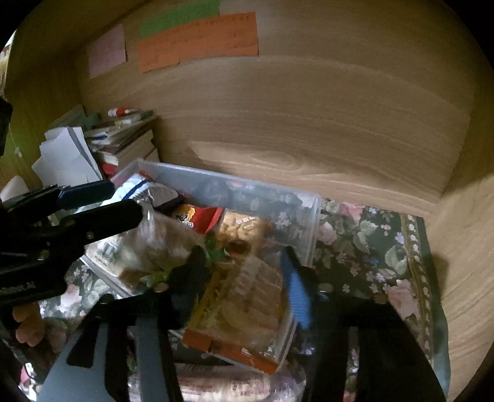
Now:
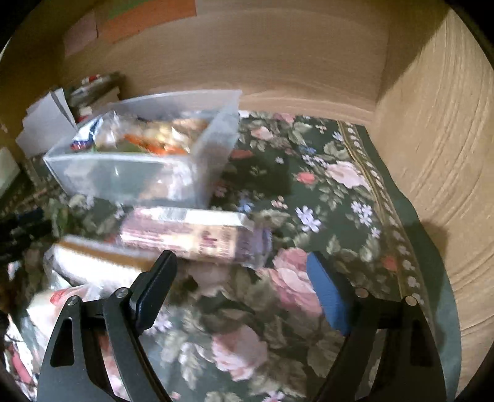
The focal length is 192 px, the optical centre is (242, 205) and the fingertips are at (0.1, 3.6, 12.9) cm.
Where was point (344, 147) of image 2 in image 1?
[405, 256]
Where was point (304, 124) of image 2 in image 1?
[371, 223]
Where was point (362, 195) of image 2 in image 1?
[411, 328]
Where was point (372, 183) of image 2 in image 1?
[422, 307]
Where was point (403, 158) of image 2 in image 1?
[456, 275]
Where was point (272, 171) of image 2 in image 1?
[337, 299]
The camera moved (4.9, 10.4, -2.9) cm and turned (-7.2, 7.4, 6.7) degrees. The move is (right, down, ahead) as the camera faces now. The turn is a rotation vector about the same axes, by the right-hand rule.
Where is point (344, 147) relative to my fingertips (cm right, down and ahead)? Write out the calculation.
Same point in image 1: (405, 256)
Lens distortion: too large to triangulate
Depth ≈ 24.6 cm
Right of the camera ≈ 15.2 cm
Down from the camera ≈ -8.5 cm
Offset = (right, down, depth) − fingertips = (15.2, -8.5, 24.6) − (0.1, 3.6, 12.9) = (15.1, -12.1, 11.7) cm
Between the fingers? no
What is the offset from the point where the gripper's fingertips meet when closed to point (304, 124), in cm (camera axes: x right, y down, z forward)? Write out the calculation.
Same point in image 1: (371, 223)
Lens distortion: too large to triangulate
Depth ≈ 27.5 cm
Right of the camera ≈ 10.0 cm
Down from the camera ≈ -13.0 cm
Offset = (right, down, depth) − fingertips = (10.0, -13.0, 27.5) − (0.1, 3.6, 12.9) = (9.9, -16.6, 14.6) cm
Between the fingers? no
